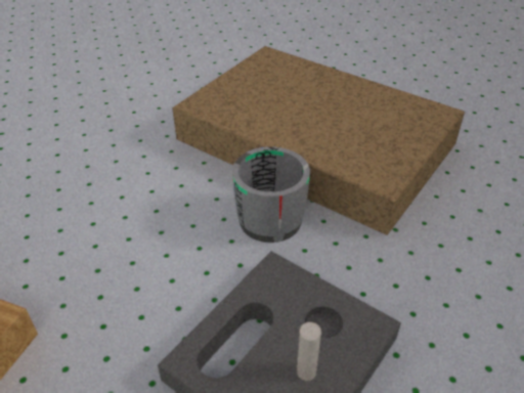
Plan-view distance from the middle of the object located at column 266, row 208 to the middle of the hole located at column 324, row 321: 7.4 centimetres
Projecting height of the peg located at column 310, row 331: 2.6 centimetres
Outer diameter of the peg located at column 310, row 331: 0.7 centimetres
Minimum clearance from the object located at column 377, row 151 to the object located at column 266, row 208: 0.5 centimetres
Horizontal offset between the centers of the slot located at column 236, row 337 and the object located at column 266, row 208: 7.9 centimetres
